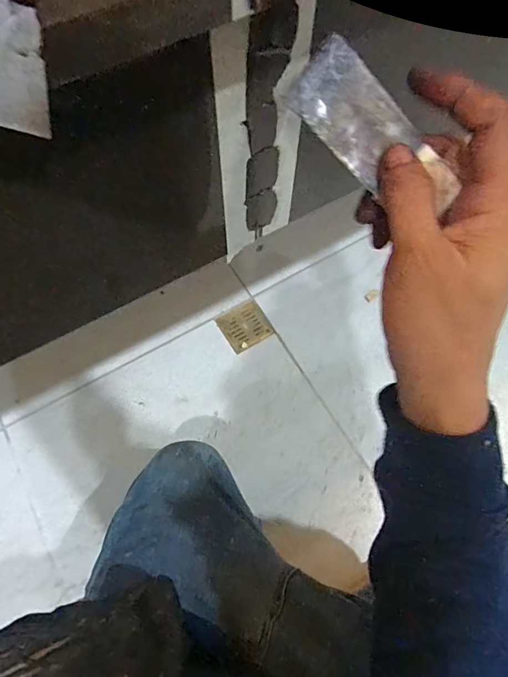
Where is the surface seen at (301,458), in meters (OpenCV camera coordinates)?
(0.098, 0.245, 0.868)

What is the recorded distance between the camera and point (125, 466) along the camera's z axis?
2.814 ft

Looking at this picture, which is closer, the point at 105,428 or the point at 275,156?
the point at 275,156

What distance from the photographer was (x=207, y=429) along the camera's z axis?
0.886 meters

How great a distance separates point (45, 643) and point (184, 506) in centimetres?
22.4

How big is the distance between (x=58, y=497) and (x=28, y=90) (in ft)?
2.909

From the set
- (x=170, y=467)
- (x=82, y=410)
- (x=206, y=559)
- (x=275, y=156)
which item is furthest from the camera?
(x=82, y=410)

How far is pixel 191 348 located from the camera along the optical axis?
0.964 metres

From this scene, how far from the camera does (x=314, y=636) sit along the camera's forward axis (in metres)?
0.412

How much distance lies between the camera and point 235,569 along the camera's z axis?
47.7 cm

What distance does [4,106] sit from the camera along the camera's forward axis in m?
0.101

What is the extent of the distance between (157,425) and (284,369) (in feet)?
0.973

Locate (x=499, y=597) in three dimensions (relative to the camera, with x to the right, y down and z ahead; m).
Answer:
(0.144, 0.152, 0.249)

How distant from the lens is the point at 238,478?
0.846m

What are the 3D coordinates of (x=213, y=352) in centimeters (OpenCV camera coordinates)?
(-9.2, 3.2, 95.9)

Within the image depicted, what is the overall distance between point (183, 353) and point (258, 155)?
72.9 centimetres

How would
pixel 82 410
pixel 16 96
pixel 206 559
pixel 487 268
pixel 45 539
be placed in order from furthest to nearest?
pixel 82 410 → pixel 45 539 → pixel 206 559 → pixel 487 268 → pixel 16 96

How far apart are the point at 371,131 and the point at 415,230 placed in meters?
0.063

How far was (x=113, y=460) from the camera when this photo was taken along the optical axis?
33.86 inches

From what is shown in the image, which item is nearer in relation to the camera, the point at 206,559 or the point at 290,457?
the point at 206,559

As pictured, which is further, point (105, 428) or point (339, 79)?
point (105, 428)

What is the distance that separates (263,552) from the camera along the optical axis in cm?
48.0

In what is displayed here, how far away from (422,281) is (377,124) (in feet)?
0.282
